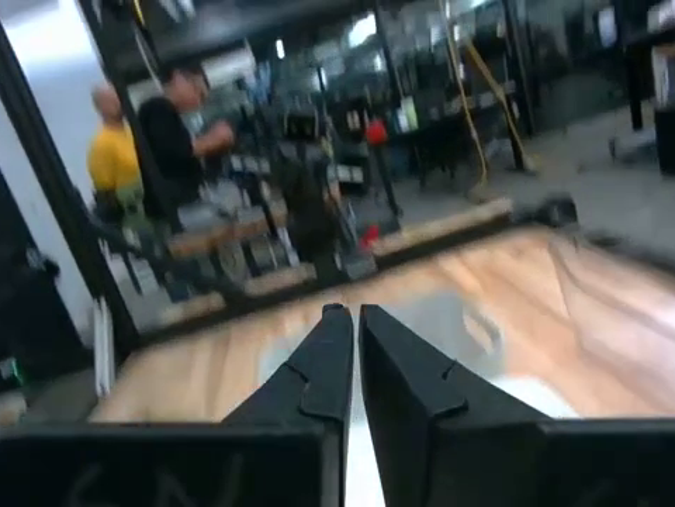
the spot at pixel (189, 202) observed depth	1.99 meters
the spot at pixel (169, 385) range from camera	0.63 meters
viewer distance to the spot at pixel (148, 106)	2.00 meters
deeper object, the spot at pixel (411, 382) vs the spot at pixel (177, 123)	The spot at pixel (177, 123)
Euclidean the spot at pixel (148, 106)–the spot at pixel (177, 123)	0.14 meters
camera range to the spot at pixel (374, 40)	4.35 meters
